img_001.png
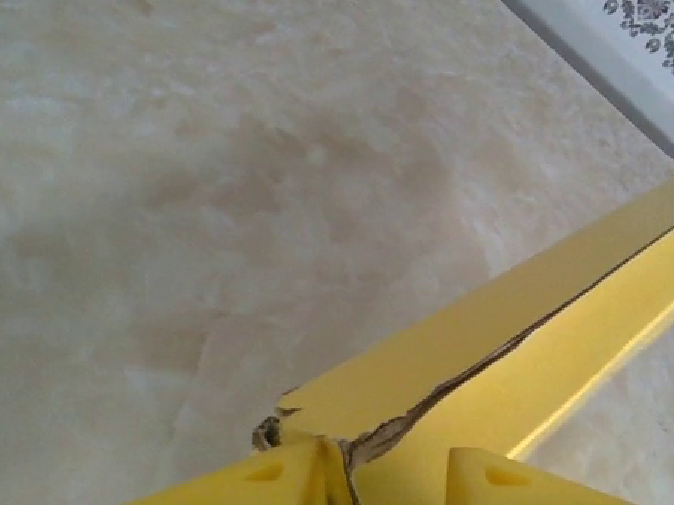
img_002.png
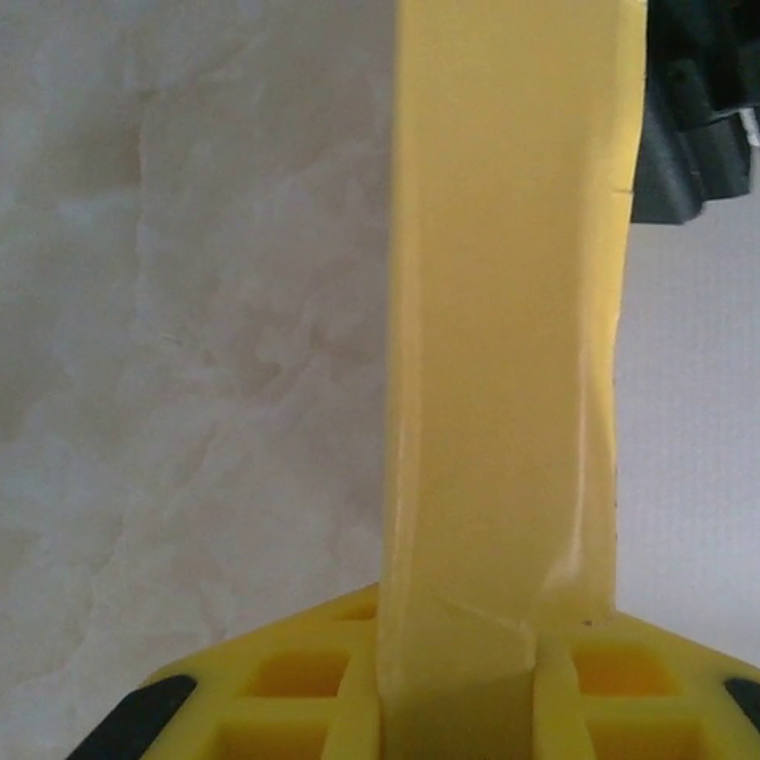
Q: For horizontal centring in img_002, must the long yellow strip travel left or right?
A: left
